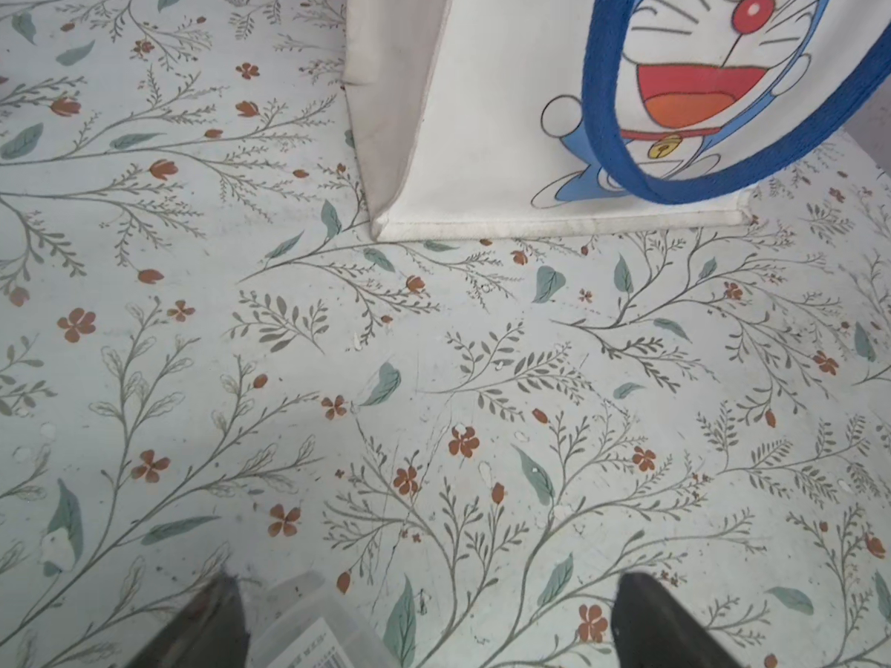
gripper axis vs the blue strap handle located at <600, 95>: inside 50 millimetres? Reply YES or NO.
NO.
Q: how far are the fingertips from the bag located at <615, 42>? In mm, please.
204 millimetres.
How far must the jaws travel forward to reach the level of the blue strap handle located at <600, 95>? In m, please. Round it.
0.18 metres.
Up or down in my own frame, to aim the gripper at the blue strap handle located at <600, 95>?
Up.
